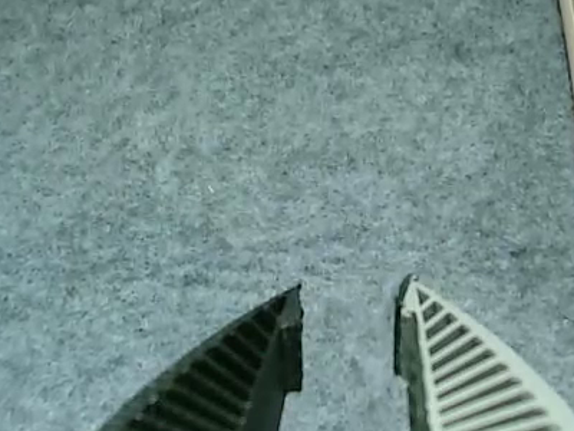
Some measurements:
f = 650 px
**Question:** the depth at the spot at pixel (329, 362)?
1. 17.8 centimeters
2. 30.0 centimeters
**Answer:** 1. 17.8 centimeters

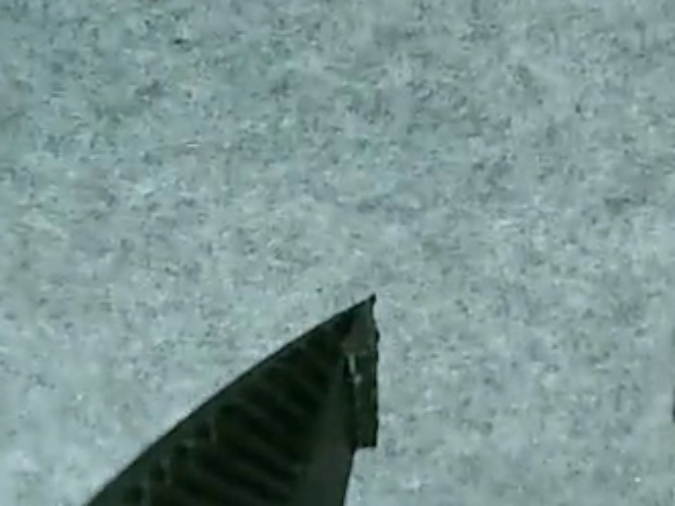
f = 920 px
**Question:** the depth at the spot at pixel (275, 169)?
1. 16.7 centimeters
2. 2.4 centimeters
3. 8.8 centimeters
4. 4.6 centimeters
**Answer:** 1. 16.7 centimeters

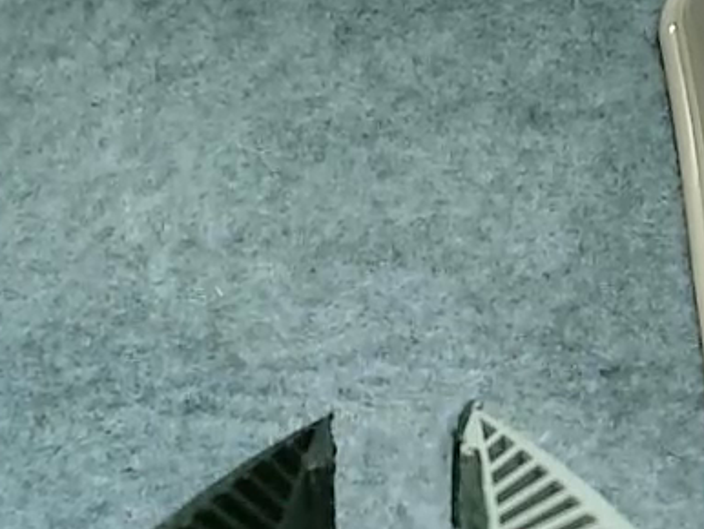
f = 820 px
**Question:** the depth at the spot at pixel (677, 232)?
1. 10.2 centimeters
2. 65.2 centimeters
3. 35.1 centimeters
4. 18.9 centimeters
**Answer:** 4. 18.9 centimeters

